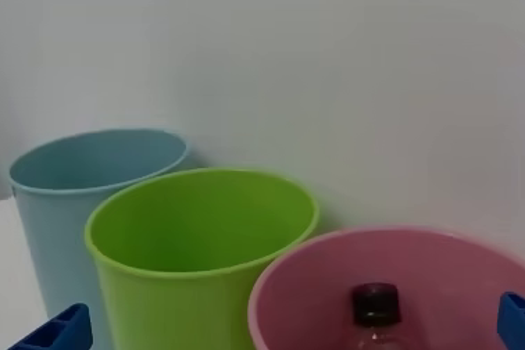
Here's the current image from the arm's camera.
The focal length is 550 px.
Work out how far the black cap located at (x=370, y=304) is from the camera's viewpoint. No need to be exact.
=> Looks like 35 cm.
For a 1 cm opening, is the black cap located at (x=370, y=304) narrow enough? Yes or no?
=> no
